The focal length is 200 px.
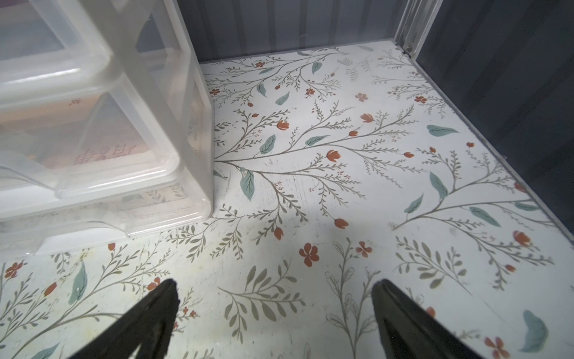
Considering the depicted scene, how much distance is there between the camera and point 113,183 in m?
0.134

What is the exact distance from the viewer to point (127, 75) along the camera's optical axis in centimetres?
9.2

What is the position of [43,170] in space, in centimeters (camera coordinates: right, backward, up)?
(-15.2, -13.0, 0.3)

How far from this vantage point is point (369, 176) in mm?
206

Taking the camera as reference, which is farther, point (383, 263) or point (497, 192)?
point (497, 192)

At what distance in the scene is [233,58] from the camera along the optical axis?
34.8 centimetres

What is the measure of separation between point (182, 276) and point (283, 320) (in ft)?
0.290

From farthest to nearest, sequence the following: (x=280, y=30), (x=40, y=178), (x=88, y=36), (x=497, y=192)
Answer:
(x=280, y=30)
(x=497, y=192)
(x=40, y=178)
(x=88, y=36)

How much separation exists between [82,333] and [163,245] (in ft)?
0.241

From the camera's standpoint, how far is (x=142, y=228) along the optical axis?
189mm

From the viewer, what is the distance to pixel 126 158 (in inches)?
5.60

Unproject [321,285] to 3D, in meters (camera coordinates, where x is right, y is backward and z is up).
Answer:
(0.033, -0.155, -0.079)

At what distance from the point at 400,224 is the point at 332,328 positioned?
0.099m

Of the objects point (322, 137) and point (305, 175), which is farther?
point (322, 137)

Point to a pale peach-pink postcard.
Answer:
(105, 152)

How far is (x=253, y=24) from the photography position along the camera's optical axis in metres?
0.352

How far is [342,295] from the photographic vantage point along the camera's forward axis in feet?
0.495

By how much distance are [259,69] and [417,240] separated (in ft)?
0.998
